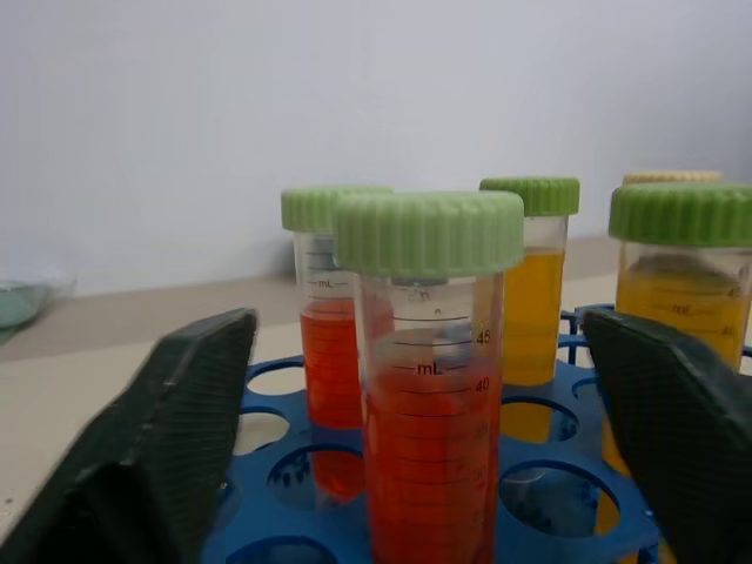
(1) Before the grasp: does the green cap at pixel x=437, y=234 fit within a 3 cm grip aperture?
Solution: Yes
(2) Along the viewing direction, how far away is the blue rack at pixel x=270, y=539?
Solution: 11.8 cm
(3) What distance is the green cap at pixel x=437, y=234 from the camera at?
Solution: 8.4 cm
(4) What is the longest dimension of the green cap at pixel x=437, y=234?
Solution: 3.6 cm
